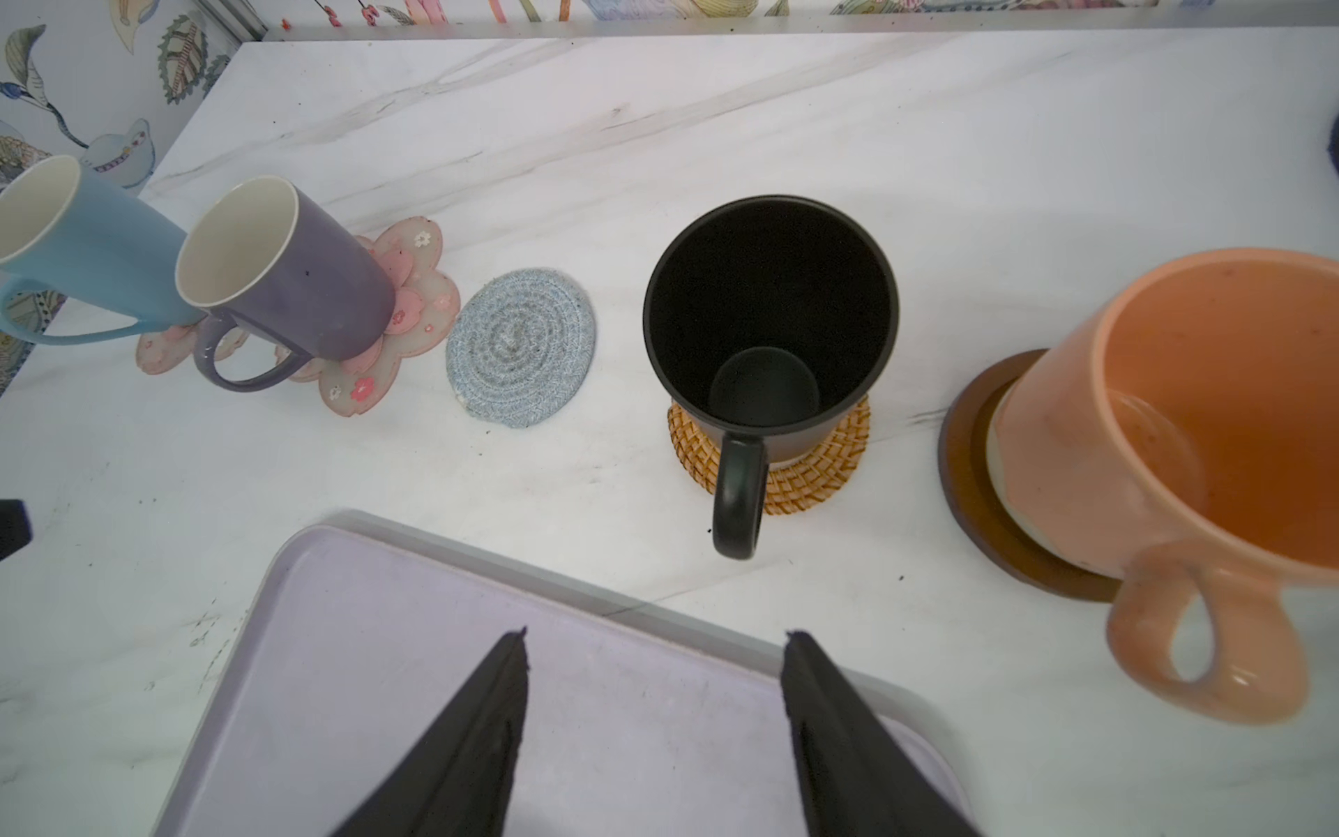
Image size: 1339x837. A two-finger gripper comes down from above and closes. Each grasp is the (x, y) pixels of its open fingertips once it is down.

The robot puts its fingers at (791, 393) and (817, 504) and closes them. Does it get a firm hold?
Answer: Yes

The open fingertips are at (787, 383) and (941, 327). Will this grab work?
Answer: Yes

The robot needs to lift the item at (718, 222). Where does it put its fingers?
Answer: [[679, 449], [901, 370]]

